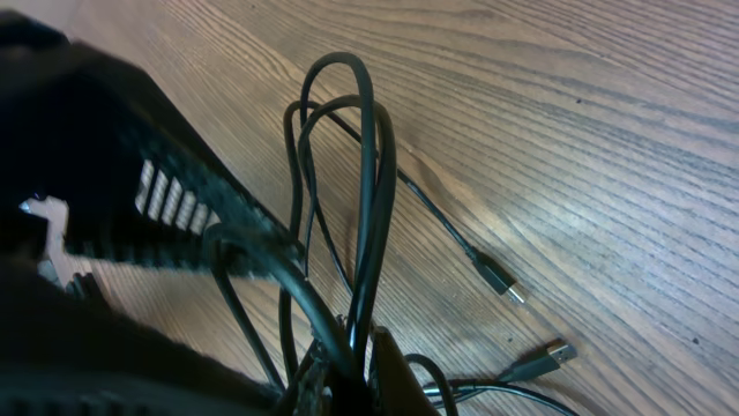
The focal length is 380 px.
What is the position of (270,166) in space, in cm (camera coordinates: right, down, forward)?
(-9.4, -3.8, 36.9)

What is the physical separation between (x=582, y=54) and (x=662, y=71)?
0.154ft

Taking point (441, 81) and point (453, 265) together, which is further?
point (441, 81)

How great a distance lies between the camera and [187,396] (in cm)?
7.2

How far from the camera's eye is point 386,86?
12.69 inches

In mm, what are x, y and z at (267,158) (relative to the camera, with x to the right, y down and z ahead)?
(-99, -47, 373)

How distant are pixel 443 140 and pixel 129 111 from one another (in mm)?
228

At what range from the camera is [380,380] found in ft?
0.214

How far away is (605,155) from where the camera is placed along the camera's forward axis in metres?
0.237

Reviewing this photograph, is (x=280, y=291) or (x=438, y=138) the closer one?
(x=438, y=138)

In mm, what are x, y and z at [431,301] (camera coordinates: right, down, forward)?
(47, 69, 275)

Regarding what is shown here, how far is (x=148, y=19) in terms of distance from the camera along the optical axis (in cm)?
52.3

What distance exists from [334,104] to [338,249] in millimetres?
127

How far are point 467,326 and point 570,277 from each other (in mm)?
75

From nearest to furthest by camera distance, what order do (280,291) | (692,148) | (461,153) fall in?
(692,148), (461,153), (280,291)

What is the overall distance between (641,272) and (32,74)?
11.13 inches

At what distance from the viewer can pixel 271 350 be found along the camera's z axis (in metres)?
0.333

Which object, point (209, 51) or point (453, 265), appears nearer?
point (453, 265)

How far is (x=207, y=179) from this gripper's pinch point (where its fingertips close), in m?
0.065

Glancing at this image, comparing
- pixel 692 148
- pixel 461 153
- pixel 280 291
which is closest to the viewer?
pixel 692 148

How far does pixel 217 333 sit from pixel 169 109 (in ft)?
1.023

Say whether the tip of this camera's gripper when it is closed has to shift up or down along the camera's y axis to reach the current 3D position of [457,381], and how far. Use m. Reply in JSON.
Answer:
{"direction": "down", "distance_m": 0.086}

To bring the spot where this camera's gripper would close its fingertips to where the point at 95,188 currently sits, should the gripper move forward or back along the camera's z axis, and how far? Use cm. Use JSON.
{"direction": "forward", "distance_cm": 1.9}

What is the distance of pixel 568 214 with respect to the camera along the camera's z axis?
24.2cm

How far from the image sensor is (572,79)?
0.254 meters

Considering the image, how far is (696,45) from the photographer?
0.225 m

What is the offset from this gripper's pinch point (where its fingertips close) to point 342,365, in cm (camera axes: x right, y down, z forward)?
(-0.4, -0.5, -2.4)
